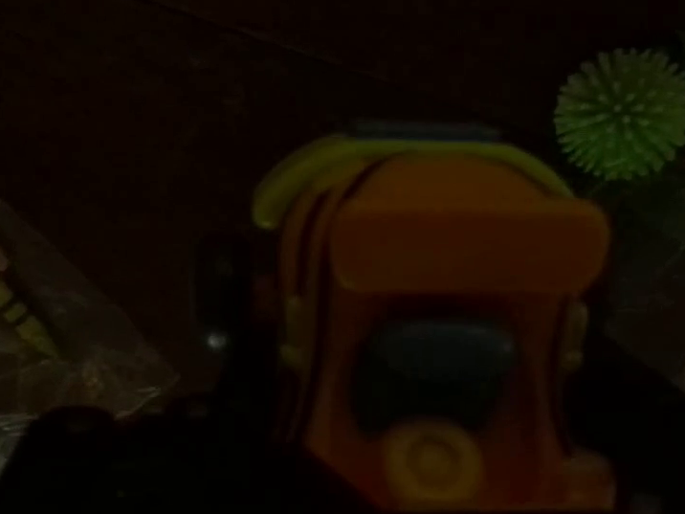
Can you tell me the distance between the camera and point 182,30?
0.698 ft

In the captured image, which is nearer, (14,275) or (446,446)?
(446,446)

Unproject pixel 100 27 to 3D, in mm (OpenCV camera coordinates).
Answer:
(-74, -70, 209)

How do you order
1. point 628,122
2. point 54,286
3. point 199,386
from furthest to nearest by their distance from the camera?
point 199,386 → point 54,286 → point 628,122

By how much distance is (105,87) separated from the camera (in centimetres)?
21.6

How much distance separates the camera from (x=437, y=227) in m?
0.120

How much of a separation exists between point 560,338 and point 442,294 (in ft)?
0.080

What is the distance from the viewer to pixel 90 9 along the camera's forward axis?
0.678 ft

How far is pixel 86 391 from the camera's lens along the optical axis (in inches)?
9.61

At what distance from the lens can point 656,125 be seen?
0.702ft

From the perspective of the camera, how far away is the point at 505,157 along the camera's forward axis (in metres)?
0.140

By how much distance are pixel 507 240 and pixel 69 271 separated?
0.167m

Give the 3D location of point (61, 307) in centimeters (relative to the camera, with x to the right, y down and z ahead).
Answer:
(-9.8, 1.8, 23.9)

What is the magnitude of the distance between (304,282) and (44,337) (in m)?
0.148

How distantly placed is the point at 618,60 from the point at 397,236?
0.431 ft

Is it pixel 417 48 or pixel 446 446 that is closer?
pixel 446 446

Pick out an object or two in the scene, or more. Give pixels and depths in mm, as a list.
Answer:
- spiky green ball [625,113]: 214 mm
- toy [467,247]: 121 mm

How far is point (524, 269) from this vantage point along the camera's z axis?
0.402 feet
